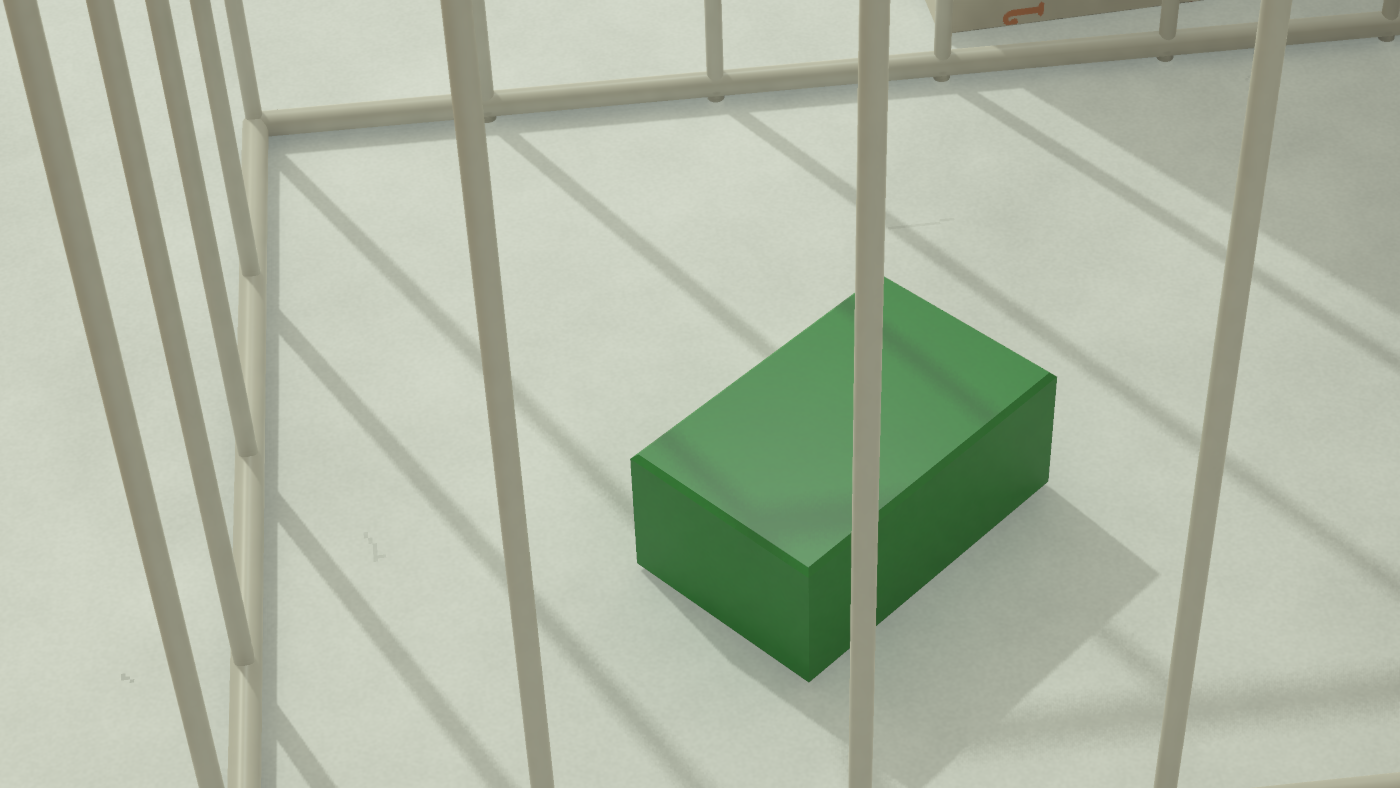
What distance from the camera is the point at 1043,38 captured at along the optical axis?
55.1cm

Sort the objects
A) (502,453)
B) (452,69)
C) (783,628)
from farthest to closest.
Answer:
(783,628), (502,453), (452,69)

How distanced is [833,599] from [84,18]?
0.236 meters

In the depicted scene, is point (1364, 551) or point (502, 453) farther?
point (1364, 551)

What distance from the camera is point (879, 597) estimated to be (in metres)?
0.432

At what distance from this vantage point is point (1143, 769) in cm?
41.4

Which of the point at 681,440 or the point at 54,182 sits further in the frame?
the point at 681,440

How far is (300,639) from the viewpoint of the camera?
439 mm

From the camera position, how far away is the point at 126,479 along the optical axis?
0.332 m

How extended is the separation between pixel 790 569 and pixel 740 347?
0.081 metres

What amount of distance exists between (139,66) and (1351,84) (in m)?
0.244

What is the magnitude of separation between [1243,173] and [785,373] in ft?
0.445

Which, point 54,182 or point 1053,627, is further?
point 1053,627

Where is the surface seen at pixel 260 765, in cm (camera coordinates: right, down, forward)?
(-6.7, 5.7, 41.5)

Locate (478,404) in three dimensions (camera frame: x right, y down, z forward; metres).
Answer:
(-0.039, 0.002, 0.478)

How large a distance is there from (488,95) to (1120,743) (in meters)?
0.192

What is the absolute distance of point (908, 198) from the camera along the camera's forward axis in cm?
51.6

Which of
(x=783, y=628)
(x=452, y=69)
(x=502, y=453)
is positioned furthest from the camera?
(x=783, y=628)

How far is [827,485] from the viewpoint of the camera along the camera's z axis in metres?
0.424

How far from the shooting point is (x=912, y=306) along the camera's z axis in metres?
0.454

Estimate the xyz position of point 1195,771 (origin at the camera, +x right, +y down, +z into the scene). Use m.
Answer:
(0.076, 0.058, 0.414)

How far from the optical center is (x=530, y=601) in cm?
35.5

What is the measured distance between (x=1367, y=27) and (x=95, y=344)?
31.2 centimetres
